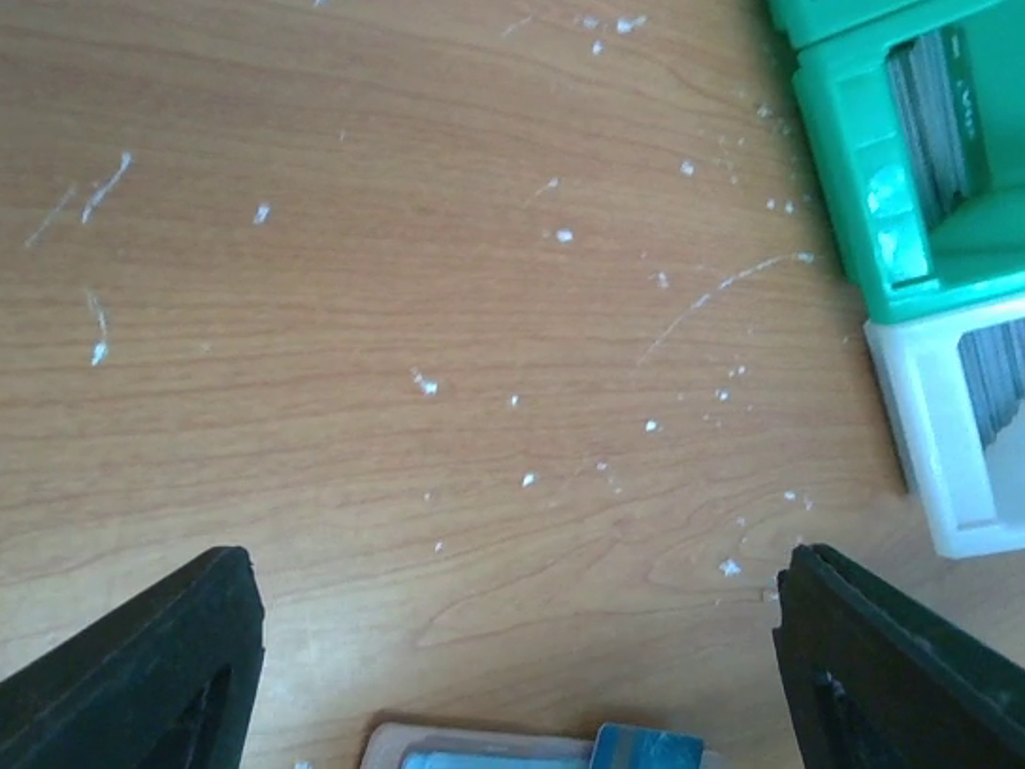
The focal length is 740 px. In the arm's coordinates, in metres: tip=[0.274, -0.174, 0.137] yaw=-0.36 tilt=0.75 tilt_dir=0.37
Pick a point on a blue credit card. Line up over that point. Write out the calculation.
Blue credit card: at (660, 745)
Where the gripper would land: (254, 466)
Gap right in the picture ≈ 0.142 m
Gap up in the picture ≈ -0.112 m
Picture right, in the arm's axes = (cos(yaw), sin(yaw)) = (cos(-0.36), sin(-0.36)) = (0.936, -0.352)
Picture up, in the arm's axes = (-sin(yaw), cos(yaw)) = (0.352, 0.936)
Move = gap right × picture right + gap up × picture up = 0.142 × (0.936, -0.352) + (-0.112) × (0.352, 0.936) = (0.093, -0.155) m
Goal = tip + move = (0.274, -0.174) + (0.093, -0.155) = (0.367, -0.329) m
Length of the move = √(0.093² + (-0.155)²) = 0.181 m
Lined up to begin with (within 0.02 m)? 0.181 ≥ 0.02, so no
